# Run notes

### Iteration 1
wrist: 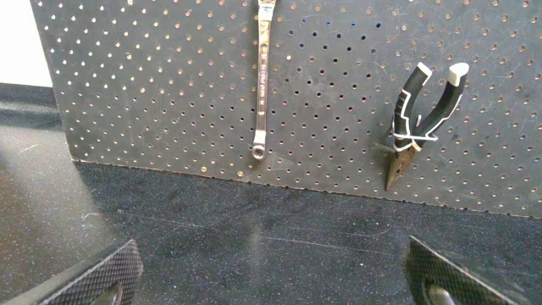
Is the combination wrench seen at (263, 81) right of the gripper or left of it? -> left
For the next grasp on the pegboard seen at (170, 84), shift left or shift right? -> left

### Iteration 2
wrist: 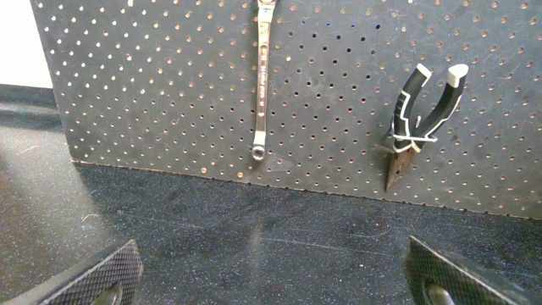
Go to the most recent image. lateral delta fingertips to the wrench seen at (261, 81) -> left 2.0cm

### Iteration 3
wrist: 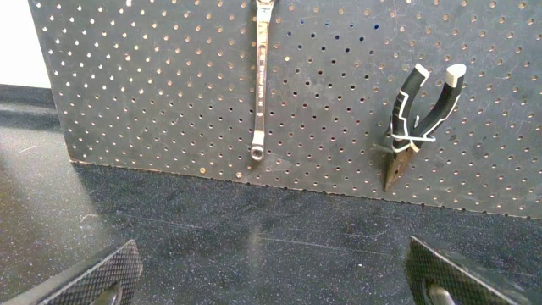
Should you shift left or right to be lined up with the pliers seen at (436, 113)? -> right
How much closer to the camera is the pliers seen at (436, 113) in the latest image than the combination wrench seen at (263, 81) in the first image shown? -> 4.4cm
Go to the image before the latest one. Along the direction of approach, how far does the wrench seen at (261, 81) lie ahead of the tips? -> around 25.0cm
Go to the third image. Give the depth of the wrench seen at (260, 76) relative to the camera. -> around 31.3cm
